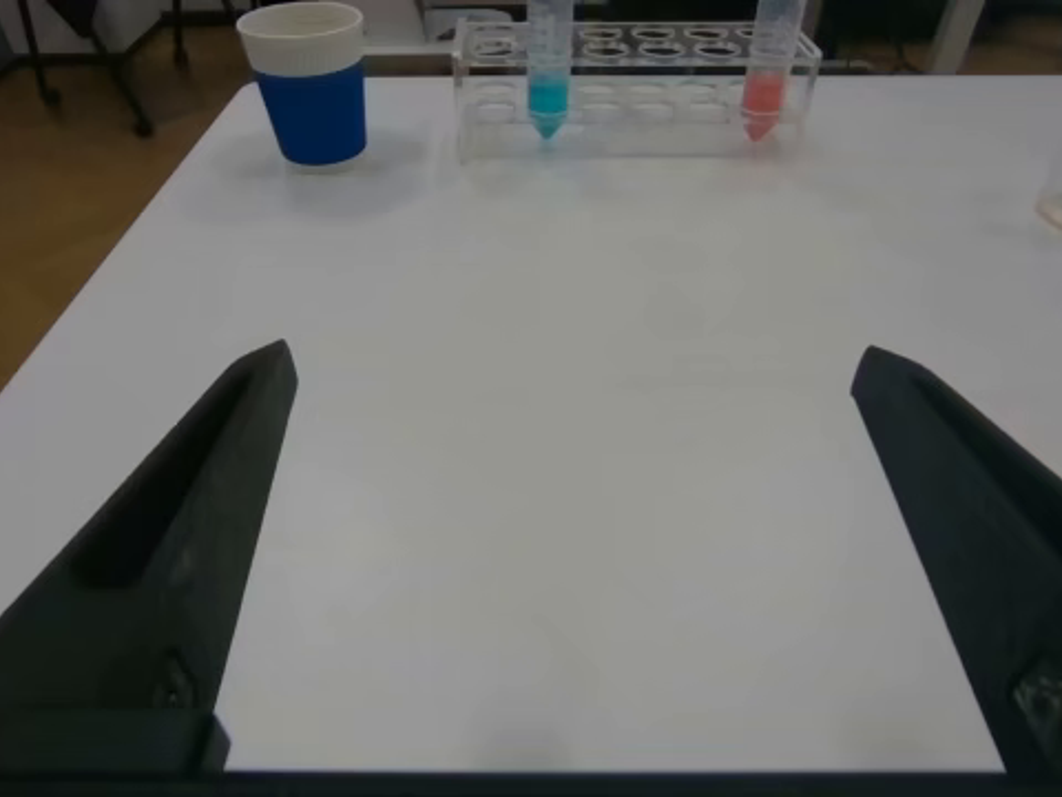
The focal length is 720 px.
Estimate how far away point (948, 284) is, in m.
0.39
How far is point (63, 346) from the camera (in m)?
0.36
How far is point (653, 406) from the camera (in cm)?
32.4
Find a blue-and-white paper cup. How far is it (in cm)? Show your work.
Pixel: (321, 114)
Opposite edges: (259, 87), (361, 83)
Size in the image = sqrt((361 - 259)**2 + (87 - 83)**2) = 102 px
Actual size ~ 6.3 cm
Distance from the camera = focal length * actual size / size in the image = 720 * 6.3 / 102 = 44.5 cm
